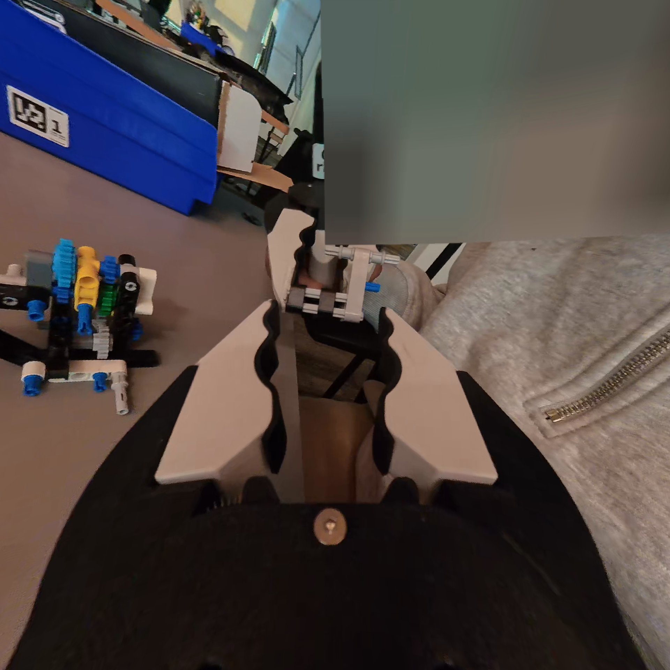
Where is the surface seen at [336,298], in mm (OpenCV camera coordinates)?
(1, -19, 146)

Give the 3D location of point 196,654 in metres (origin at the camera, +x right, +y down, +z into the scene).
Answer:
(-0.018, 0.043, 0.038)

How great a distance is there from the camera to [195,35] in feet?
5.365

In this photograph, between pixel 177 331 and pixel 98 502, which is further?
pixel 177 331

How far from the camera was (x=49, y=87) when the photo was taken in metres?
0.243

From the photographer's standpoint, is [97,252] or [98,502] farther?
[97,252]

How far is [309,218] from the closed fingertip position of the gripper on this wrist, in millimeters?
91

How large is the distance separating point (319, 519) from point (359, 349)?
267 mm

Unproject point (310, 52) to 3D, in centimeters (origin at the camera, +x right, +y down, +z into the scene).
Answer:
(-38.1, -443.8, 441.7)

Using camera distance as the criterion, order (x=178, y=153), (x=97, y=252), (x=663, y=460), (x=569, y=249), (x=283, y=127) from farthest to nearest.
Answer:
(x=283, y=127) > (x=178, y=153) > (x=97, y=252) > (x=569, y=249) > (x=663, y=460)

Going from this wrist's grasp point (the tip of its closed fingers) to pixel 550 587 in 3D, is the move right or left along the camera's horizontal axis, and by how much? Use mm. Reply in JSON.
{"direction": "right", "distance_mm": 35}

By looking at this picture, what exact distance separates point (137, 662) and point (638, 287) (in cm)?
21.2

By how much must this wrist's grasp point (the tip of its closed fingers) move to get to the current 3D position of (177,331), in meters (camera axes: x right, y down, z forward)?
(-0.114, 0.012, 0.051)

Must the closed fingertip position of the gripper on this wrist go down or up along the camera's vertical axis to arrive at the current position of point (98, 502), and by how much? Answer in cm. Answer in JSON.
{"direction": "down", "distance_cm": 4.8}

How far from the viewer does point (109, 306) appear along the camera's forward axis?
145 mm

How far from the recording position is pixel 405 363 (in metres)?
0.095

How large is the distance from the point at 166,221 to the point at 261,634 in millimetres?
359

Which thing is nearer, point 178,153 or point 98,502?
point 98,502

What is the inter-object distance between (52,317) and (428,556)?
18.5 cm

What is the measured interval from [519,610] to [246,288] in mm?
294

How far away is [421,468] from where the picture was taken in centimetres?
6.5

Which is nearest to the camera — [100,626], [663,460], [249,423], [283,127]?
[100,626]

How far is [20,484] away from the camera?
0.357 ft

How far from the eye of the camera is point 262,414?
7.6 cm

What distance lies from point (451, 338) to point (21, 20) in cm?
41.0

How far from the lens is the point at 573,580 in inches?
1.86

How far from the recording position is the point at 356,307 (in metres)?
0.141
